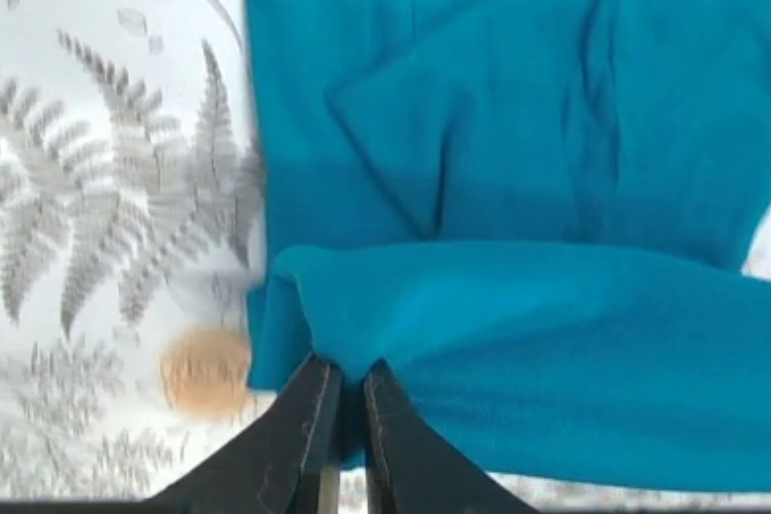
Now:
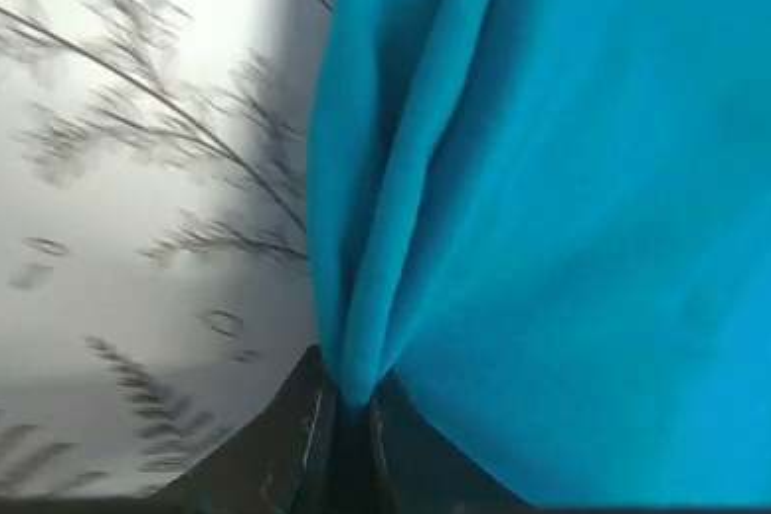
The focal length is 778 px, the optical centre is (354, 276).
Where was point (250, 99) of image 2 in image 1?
out of view
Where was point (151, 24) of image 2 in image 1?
out of view
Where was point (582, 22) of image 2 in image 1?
out of view
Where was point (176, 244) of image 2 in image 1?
out of view
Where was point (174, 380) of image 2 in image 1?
[114, 62]
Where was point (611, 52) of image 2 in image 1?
out of view
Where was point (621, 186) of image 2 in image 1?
out of view
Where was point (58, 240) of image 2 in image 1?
out of view
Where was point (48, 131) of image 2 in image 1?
out of view
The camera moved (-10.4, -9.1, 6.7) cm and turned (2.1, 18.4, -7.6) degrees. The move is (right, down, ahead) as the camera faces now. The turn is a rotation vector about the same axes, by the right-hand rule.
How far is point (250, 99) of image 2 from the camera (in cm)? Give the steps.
Same point in image 1: out of view, so can't triangulate
Depth ≈ 12.3 cm
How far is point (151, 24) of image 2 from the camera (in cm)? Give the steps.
Same point in image 1: out of view, so can't triangulate
Depth ≈ 11.1 cm
